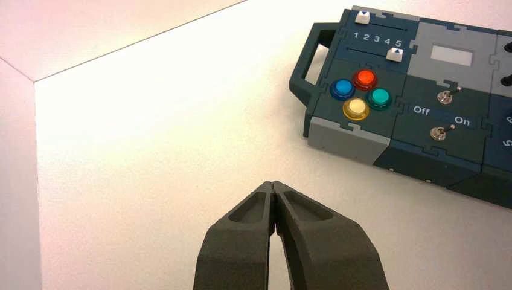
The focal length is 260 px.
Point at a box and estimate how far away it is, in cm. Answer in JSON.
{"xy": [422, 120], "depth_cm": 32.7}
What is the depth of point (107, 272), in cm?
38.8
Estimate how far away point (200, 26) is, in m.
0.559
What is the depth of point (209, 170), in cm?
43.1
